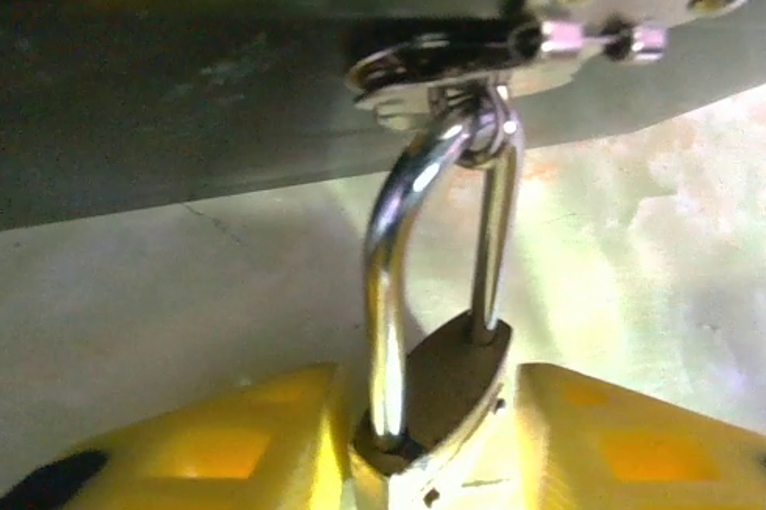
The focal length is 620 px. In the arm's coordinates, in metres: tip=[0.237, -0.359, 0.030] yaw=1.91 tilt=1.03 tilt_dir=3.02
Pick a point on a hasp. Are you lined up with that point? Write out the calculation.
Hasp: pixel (456, 69)
Spot straight below the gripper: (429, 356)
Gap right in the picture: about -0.026 m (as if seen from straight overhead; perspective puts the point's pixel right of the landing spot)
Gap up in the picture: about 0.024 m
Picture right, in the arm's axes = (cos(yaw), sin(yaw)) = (cos(1.91), sin(1.91)) = (-0.333, 0.943)
Picture up, in the arm's axes = (-sin(yaw), cos(yaw)) = (-0.943, -0.333)
Move = gap right * picture right + gap up * picture up = -0.026 * (-0.333, 0.943) + 0.024 * (-0.943, -0.333) = (-0.014, -0.033) m
Target = tip + move = (0.237, -0.359) + (-0.014, -0.033) = (0.223, -0.392) m
Length of the move = sqrt((-0.014)^2 + (-0.033)^2) = 0.036 m
Lined up (within 0.02 m)? 0.036 >= 0.02, so no
